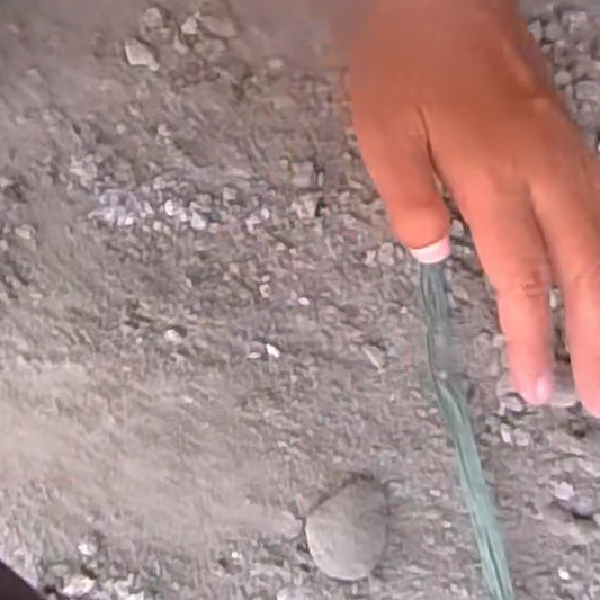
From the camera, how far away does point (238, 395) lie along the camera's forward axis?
359 millimetres

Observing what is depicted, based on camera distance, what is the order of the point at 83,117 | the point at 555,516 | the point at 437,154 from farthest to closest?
1. the point at 83,117
2. the point at 555,516
3. the point at 437,154

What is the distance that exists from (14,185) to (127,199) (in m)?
0.048

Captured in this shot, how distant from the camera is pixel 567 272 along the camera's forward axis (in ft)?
0.972

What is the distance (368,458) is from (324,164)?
0.124 m

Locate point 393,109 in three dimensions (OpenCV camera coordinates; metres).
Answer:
(0.031, -0.063, 0.291)

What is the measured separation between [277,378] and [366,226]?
0.240 feet

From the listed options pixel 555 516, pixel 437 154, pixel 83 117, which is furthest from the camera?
pixel 83 117

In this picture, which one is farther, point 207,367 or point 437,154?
point 207,367

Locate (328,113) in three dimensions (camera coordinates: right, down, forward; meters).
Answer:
(0.012, -0.082, 0.384)

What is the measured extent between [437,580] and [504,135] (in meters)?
0.172

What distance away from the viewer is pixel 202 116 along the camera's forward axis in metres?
0.380

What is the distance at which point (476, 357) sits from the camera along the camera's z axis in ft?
1.160

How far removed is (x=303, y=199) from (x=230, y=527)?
0.135 meters

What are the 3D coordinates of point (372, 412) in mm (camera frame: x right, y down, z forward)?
(29, 45, 356)

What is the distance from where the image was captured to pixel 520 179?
0.292m

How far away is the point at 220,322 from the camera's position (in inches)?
14.24

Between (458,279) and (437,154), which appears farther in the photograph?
(458,279)

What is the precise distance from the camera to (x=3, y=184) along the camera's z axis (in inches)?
14.72

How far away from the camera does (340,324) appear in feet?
1.192

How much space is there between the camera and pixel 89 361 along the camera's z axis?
0.361m

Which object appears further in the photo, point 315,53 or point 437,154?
point 315,53

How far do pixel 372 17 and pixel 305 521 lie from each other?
190mm
